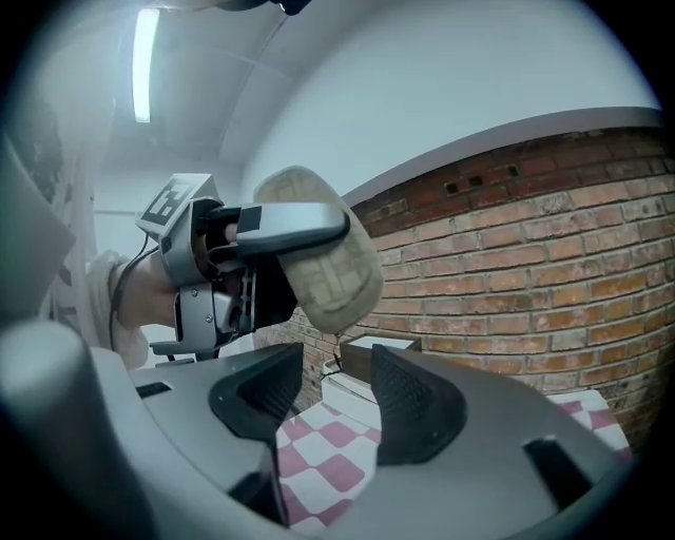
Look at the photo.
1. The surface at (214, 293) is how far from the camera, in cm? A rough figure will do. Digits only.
12
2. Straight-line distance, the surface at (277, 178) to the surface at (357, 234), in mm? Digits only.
96
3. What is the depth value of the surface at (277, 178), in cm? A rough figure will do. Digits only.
14
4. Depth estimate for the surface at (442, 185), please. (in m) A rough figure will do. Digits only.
0.42
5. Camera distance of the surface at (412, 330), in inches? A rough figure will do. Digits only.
19
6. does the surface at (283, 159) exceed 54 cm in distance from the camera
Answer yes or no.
yes
